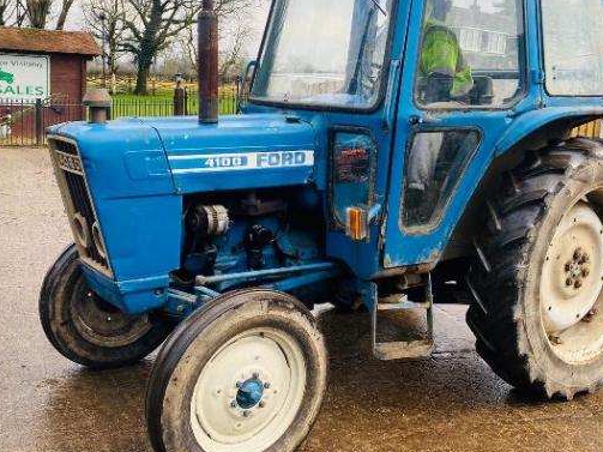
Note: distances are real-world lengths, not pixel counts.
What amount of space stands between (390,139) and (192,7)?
1152 inches

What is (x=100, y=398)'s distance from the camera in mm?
3796

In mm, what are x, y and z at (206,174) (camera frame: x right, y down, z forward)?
(-424, -232, 3287)

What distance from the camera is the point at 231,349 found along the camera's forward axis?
3.01m

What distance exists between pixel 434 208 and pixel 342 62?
0.84 meters

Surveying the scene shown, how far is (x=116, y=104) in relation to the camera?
77.0ft

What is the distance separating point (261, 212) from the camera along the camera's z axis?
3553 mm

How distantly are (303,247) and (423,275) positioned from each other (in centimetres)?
63

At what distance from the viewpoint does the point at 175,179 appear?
3.22 meters

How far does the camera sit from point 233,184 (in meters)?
3.37

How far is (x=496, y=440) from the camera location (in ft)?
11.3

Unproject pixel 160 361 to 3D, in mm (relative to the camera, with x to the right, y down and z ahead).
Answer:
(-535, 511, 2818)

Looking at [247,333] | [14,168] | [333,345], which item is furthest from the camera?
[14,168]

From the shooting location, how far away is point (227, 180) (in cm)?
335

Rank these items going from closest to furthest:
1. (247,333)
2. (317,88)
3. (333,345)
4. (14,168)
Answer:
(247,333) → (317,88) → (333,345) → (14,168)

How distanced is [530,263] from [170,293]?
1.67m

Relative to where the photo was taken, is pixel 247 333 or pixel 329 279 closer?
pixel 247 333

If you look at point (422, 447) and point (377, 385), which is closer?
point (422, 447)

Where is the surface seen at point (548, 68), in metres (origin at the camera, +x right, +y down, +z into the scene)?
(1.27, -0.81, 3.73)

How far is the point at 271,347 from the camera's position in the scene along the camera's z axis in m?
3.12

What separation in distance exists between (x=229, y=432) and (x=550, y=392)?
1.68 m

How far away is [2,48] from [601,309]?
17.4 metres

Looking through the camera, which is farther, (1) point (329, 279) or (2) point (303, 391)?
(1) point (329, 279)
